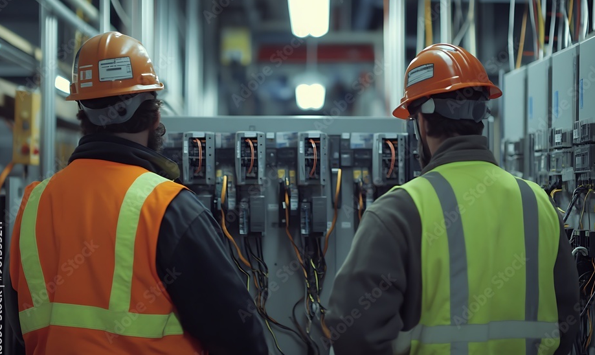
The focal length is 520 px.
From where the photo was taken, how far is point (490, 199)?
1.50m

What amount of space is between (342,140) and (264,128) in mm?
442

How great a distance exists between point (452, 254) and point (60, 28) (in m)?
4.36

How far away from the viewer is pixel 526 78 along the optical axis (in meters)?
3.17

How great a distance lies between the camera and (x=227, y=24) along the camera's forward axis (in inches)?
338

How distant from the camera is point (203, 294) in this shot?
4.65 feet

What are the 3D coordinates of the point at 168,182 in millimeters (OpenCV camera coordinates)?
(-369, 14, 1499)

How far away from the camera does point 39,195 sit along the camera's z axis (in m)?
1.53

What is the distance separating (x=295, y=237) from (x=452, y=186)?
60.2 inches

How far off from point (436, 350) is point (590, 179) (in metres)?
1.34

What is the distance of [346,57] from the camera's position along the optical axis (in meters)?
9.05

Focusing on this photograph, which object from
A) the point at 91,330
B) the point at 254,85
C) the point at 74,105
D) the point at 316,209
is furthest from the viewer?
the point at 254,85

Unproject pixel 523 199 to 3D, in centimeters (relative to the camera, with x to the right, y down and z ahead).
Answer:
(66, 7, 153)

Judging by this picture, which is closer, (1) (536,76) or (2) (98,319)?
(2) (98,319)

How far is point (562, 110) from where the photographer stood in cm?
263

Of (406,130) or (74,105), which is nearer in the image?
(406,130)

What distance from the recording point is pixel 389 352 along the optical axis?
4.69 ft

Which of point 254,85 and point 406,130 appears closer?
point 406,130

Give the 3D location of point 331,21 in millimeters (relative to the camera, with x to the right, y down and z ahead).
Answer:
(596, -2700, 9062)

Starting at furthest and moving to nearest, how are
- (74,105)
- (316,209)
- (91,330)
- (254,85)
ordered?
(254,85), (74,105), (316,209), (91,330)

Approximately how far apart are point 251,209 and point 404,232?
1488 millimetres

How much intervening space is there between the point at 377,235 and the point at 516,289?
45 centimetres

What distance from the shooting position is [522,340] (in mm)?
1495
